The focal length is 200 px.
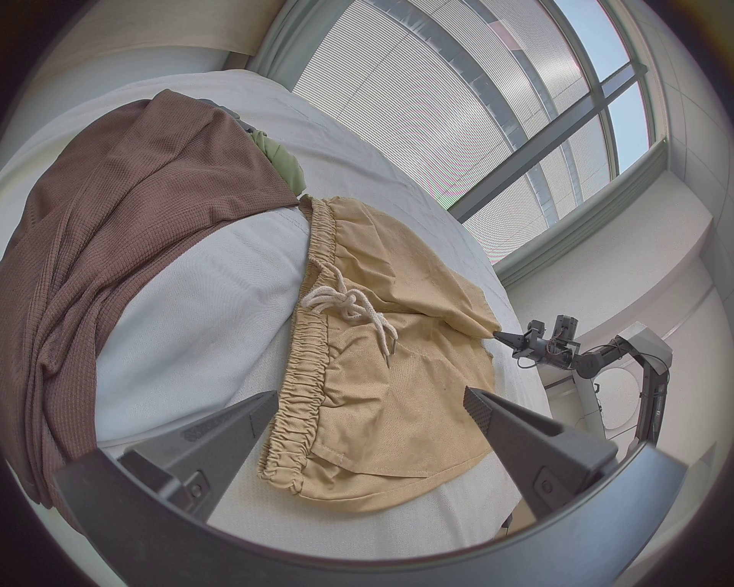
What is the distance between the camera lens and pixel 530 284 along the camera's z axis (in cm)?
167.3

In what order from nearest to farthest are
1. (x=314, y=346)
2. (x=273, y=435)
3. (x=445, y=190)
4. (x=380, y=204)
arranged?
(x=273, y=435), (x=314, y=346), (x=380, y=204), (x=445, y=190)

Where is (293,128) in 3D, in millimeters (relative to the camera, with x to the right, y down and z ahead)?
(-189, -431, 400)

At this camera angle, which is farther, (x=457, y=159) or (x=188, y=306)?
(x=457, y=159)

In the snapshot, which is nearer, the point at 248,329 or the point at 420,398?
the point at 248,329

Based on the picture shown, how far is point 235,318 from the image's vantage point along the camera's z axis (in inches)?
5.01

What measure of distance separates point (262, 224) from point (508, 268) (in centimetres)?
203.9

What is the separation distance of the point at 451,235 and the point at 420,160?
635 mm

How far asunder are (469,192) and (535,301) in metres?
1.27

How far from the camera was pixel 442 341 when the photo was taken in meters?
0.31

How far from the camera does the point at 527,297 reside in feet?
5.48

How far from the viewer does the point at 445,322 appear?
33.2 centimetres

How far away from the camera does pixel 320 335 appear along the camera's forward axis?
0.17 metres

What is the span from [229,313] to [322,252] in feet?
0.37

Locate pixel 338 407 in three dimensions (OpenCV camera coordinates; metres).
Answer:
(-0.021, 0.084, 0.134)

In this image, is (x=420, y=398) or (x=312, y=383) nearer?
(x=312, y=383)

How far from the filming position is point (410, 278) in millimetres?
297

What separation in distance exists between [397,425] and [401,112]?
1338 millimetres

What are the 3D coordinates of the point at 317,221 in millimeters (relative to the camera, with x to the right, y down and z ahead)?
(-55, -83, 214)

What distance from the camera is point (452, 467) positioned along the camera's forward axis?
20.0 cm

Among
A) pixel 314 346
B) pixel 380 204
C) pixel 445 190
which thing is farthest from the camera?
pixel 445 190

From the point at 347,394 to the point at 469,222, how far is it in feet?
5.33

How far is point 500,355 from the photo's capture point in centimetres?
48.5
